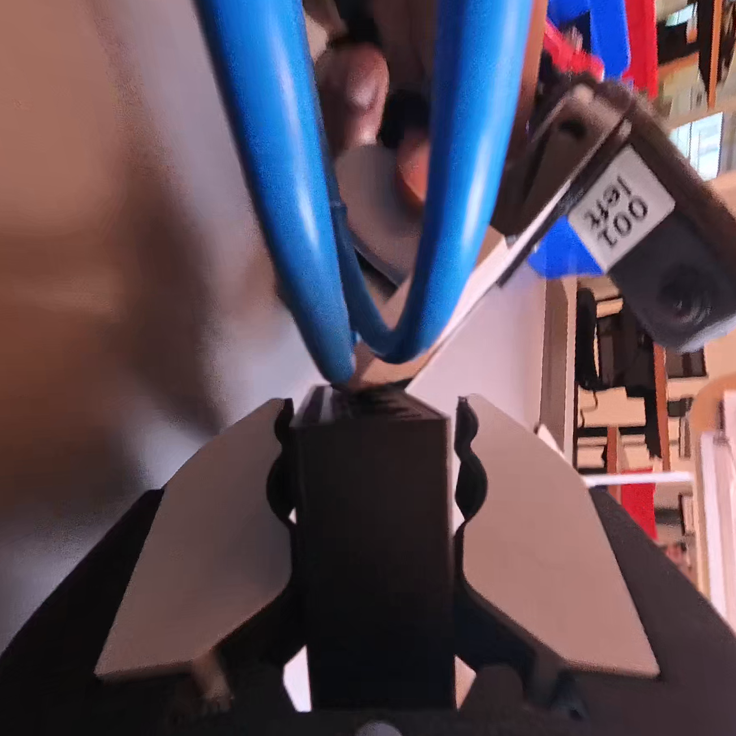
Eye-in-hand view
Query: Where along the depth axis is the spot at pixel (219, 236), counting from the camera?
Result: It's about 15.6 cm away.
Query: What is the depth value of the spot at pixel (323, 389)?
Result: It's about 11.3 cm away.
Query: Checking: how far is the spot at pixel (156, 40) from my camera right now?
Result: Roughly 14.8 cm from the viewpoint.
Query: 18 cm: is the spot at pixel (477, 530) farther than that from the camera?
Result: nope
